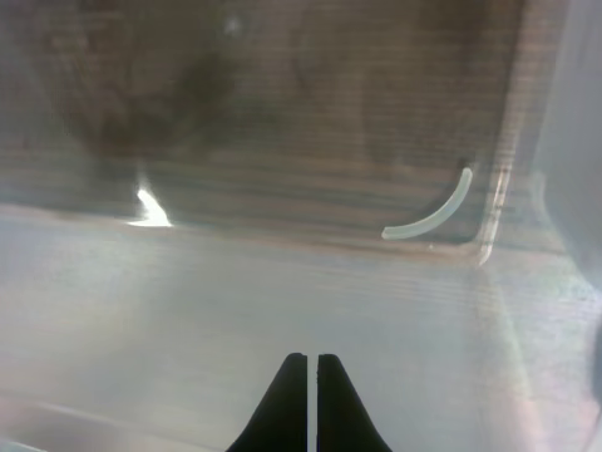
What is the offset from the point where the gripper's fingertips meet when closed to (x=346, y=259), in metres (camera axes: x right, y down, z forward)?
(0.017, -0.021, 0.072)

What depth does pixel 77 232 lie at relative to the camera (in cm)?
20.7

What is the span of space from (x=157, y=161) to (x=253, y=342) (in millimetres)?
101

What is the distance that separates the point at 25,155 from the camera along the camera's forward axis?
19.1cm

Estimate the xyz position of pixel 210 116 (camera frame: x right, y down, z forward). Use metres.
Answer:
(-0.034, -0.041, 0.152)

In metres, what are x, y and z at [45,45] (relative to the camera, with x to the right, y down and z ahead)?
(-0.099, -0.070, 0.159)

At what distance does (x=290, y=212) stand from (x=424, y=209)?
0.052 m

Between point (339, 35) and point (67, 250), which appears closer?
point (339, 35)

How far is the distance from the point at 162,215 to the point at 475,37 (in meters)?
0.141

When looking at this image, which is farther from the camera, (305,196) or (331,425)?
(305,196)

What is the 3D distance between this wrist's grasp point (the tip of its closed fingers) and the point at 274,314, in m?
0.102

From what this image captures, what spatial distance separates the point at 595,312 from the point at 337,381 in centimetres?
12.3

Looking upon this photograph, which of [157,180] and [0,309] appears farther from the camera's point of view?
[0,309]

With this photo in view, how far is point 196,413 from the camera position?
258 mm

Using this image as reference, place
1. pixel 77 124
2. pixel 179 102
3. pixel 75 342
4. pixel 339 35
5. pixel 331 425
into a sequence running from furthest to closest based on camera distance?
pixel 75 342 > pixel 77 124 > pixel 179 102 > pixel 339 35 > pixel 331 425

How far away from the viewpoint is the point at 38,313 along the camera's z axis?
0.255 meters

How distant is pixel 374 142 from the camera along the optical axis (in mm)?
139

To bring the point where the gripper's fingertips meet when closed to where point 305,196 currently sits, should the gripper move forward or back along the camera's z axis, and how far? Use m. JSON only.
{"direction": "forward", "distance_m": 0.063}

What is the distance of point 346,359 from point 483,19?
0.151 m

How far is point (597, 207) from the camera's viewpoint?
0.421 feet

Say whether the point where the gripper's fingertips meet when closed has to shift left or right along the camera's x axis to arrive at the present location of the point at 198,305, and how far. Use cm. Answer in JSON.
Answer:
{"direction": "left", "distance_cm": 5.4}

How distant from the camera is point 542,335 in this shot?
158 mm

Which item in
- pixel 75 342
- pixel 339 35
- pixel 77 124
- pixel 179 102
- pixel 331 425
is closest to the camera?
pixel 331 425

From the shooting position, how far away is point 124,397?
0.898ft

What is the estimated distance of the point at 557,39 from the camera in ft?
0.361

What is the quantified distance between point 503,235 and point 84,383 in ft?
0.919

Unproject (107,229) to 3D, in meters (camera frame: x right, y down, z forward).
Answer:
(-0.094, 0.001, 0.200)
